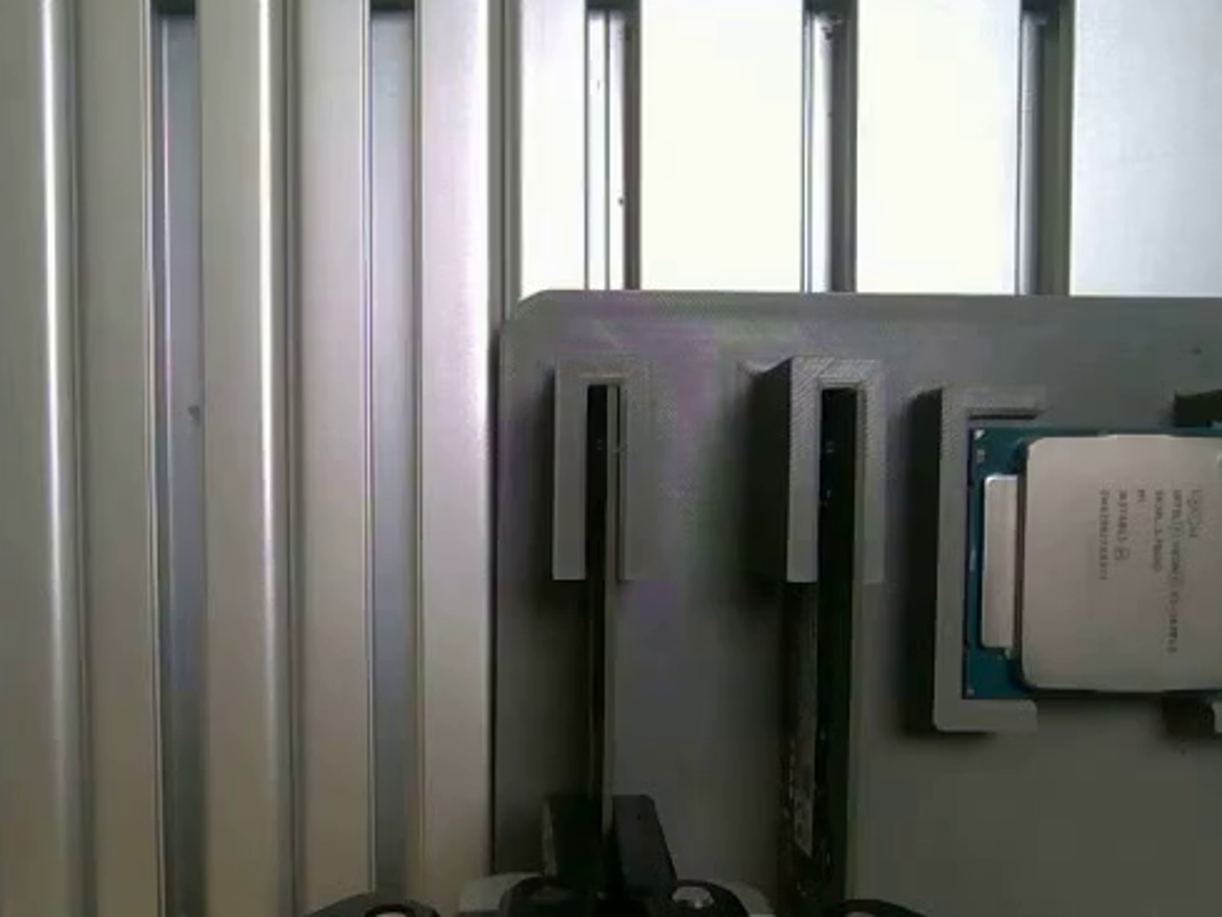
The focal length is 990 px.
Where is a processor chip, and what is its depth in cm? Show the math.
Location: (1135, 520)
Endpoints: (1134, 436), (1134, 690)
Size in pixels = 690 - 436 = 254 px
Actual size ≈ 4.2 cm
Distance from the camera = focal length × actual size / size in pixels = 990 × 4.2 / 254 = 16.4 cm
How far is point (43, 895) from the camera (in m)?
0.184
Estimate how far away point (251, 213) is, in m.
0.181
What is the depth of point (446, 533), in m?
0.181
